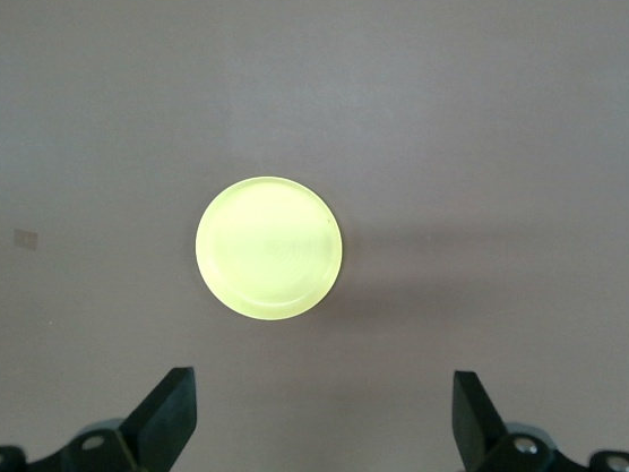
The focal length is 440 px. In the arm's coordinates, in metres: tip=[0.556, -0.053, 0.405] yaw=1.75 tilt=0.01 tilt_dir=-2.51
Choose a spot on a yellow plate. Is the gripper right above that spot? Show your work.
Yellow plate: pixel (269, 246)
Spot straight below the gripper: (346, 231)
Error right in the picture ≈ -0.099 m
Error up in the picture ≈ -0.018 m
Picture right, in the arm's axes = (cos(yaw), sin(yaw)) = (cos(1.75), sin(1.75)) = (-0.178, 0.984)
Picture up, in the arm's axes = (-sin(yaw), cos(yaw)) = (-0.984, -0.178)
Move = error right · picture right + error up · picture up = -0.099 · (-0.178, 0.984) + (-0.018) · (-0.984, -0.178) = (0.035, -0.094) m
Target = tip + move = (0.556, -0.053) + (0.035, -0.094) = (0.591, -0.147) m
Length of the move = √(0.035² + (-0.094)²) = 0.100 m
Lined up (within 0.02 m)? 0.100 ≥ 0.02, so no
